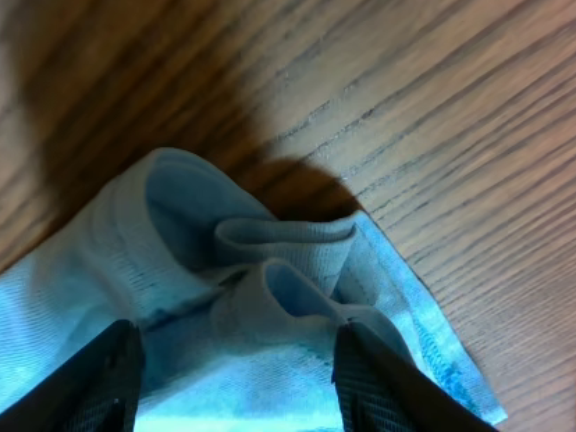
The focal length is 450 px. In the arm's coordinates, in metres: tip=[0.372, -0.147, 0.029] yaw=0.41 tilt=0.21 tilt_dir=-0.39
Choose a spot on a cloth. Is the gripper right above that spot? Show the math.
Cloth: pixel (238, 285)
Where the gripper would land: (235, 345)
Gap right in the image ≈ 0.002 m
Gap up in the image ≈ 0.014 m
Image right, in the arm's axes = (cos(yaw), sin(yaw)) = (cos(0.41), sin(0.41)) = (0.917, 0.399)
Image up, in the arm's axes = (-sin(yaw), cos(yaw)) = (-0.399, 0.917)
Move = gap right * image right + gap up * image up = 0.002 * (0.917, 0.399) + 0.014 * (-0.399, 0.917) = (-0.004, 0.014) m
New position = tip + move = (0.372, -0.147) + (-0.004, 0.014) = (0.368, -0.133) m
Distance to move = sqrt((-0.004)^2 + 0.014^2) = 0.015 m
Lined up (within 0.02 m)? 0.015 < 0.02, so yes
